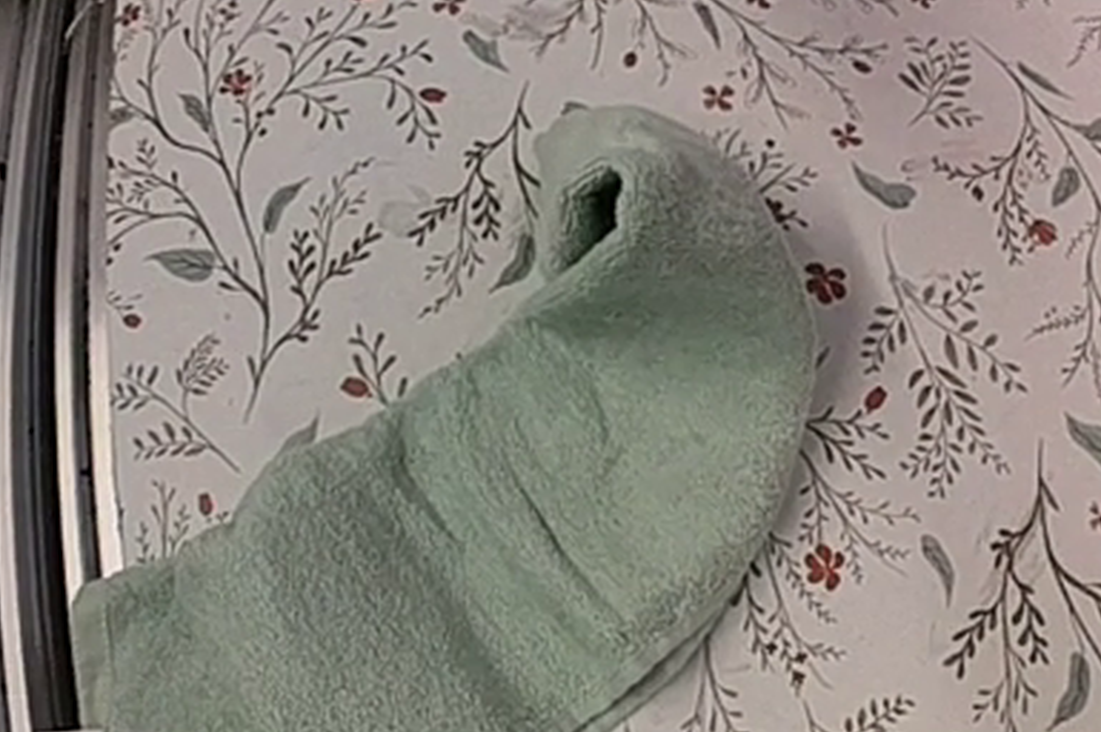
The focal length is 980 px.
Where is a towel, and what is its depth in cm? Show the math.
Pixel: (444, 590)
Endpoints: (333, 439), (616, 723)
Size in the image = √((616 − 333)² + (723 − 439)²) = 401 px
Physical size ≈ 13.1 cm
Depth = focal length × physical size ÷ size in the image = 980 × 13.1 ÷ 401 = 32.0 cm
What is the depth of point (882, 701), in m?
0.285
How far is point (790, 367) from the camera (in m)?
0.325
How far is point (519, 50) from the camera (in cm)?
40.8
